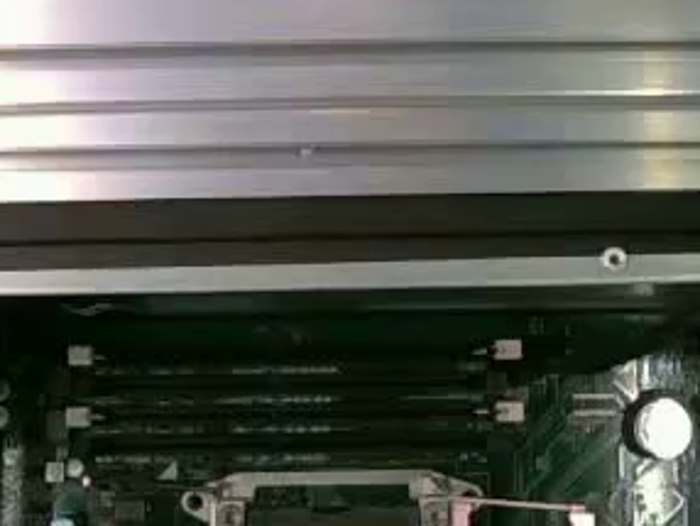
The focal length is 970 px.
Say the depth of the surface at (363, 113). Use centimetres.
37cm.

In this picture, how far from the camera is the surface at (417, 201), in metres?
0.19m.

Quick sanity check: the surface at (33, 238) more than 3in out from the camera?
Yes.

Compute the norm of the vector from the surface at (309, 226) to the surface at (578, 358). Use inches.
7in.

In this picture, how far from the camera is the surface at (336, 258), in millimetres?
192mm.

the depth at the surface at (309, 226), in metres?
0.19m.

